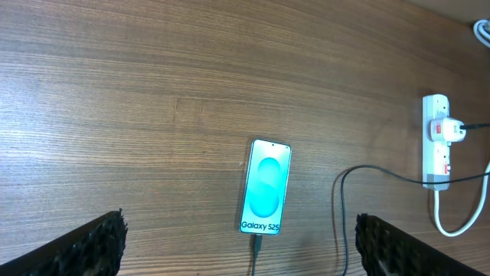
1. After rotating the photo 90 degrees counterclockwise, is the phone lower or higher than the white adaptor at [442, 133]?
Lower.
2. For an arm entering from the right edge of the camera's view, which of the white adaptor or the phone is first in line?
The white adaptor.
